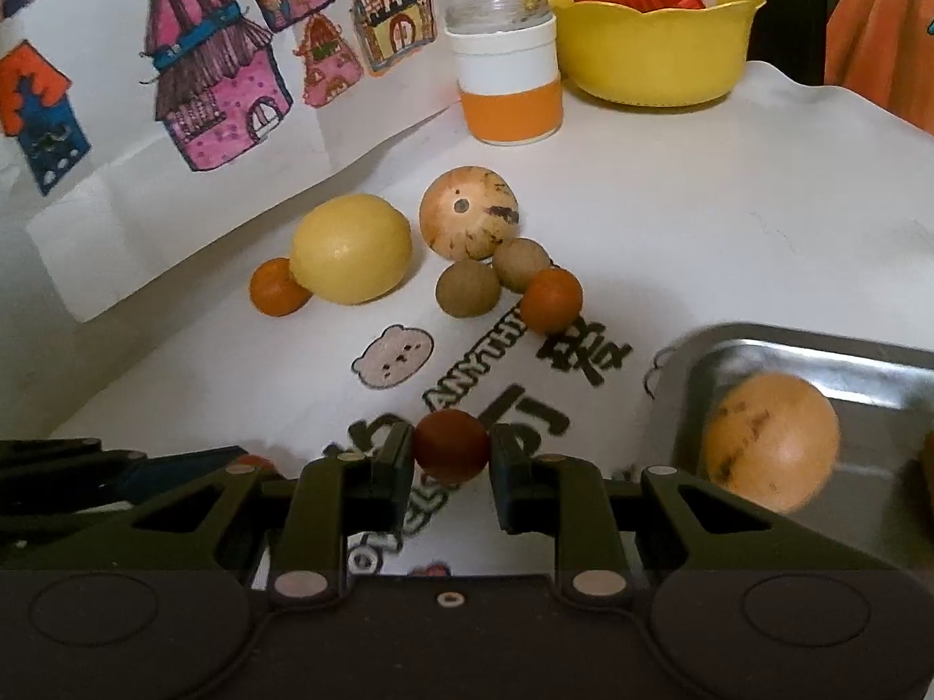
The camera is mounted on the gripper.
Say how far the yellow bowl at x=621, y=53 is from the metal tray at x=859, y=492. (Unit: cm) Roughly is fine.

33 centimetres

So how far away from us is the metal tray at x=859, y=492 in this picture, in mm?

131 millimetres

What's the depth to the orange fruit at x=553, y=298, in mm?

209 millimetres

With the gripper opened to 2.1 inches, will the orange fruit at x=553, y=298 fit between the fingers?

yes

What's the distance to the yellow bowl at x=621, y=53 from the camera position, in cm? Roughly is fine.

33 centimetres

